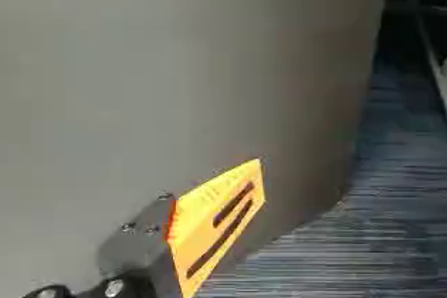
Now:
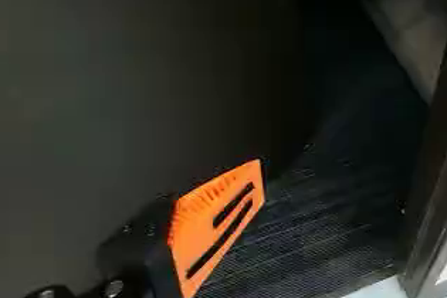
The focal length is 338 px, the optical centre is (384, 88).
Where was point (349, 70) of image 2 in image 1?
[403, 134]
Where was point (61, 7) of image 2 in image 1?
[158, 35]
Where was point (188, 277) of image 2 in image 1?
on the gripper
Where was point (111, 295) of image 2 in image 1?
on the gripper
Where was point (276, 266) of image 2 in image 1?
out of view
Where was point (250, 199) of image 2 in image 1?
on the gripper
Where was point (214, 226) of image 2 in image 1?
on the gripper
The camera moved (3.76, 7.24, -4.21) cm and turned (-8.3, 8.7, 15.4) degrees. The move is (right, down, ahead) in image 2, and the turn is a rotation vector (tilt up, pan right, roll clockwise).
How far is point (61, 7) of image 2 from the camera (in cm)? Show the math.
Same point in image 1: (158, 35)
Lens distortion: too large to triangulate
Estimated depth: about 47.8 cm
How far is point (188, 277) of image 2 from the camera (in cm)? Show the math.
Same point in image 1: it moves with the camera, so can't triangulate
Estimated depth: about 12.1 cm
